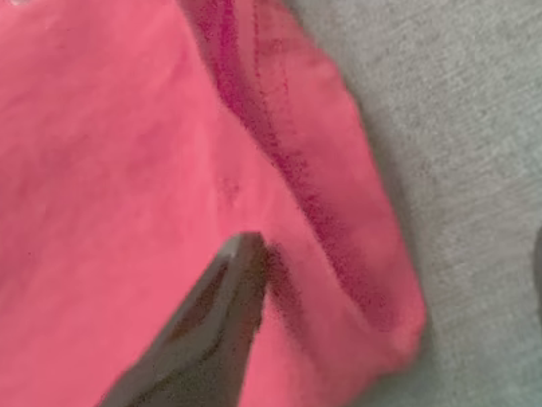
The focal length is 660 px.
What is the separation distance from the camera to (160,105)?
5.91 inches

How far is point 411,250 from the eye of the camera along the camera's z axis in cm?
11.5

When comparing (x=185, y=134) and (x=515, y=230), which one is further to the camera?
(x=185, y=134)

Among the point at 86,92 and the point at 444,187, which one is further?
the point at 86,92

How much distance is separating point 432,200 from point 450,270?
15 millimetres

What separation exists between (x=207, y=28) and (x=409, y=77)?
0.154 ft

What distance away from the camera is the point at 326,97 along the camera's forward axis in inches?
5.25

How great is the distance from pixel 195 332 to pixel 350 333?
0.026m

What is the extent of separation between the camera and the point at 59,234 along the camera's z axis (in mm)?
151

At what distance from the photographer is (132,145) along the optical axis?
15.0 centimetres

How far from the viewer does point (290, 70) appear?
0.459 ft

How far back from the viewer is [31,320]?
148mm

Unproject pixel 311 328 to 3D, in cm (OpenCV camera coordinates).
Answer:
(0.7, 2.0, 10.7)

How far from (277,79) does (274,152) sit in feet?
0.061

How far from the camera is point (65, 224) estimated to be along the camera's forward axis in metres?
0.151

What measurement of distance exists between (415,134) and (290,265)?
37mm

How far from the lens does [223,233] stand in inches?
5.04

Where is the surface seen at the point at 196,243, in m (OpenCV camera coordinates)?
(-0.014, 0.008, 0.135)

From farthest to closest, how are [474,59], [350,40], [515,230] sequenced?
1. [350,40]
2. [474,59]
3. [515,230]

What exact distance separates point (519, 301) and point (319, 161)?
1.83 inches

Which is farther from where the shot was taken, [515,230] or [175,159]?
[175,159]

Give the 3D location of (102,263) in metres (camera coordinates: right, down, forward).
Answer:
(-0.034, 0.013, 0.145)

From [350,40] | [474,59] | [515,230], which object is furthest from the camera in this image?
[350,40]
